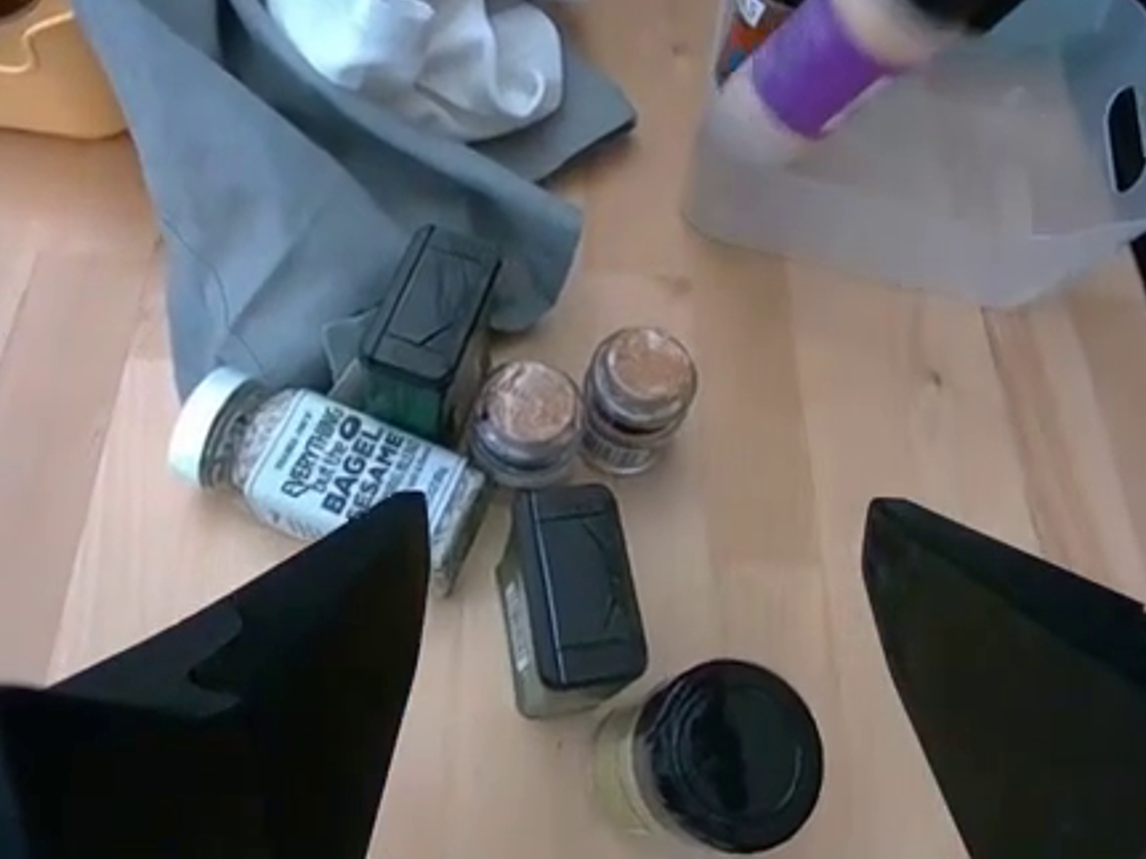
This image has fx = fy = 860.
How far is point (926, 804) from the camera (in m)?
0.307
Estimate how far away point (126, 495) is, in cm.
32.3
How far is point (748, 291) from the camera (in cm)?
39.4
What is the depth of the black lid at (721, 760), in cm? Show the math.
Actual span ≈ 4.3 cm
Opposite edges: (655, 783), (816, 729)
Span in the image = sqrt((816 - 655)^2 + (783 - 729)^2) = 170 px
Depth = focal length * actual span / span in the image = 860 * 4.3 / 170 = 21.8 cm
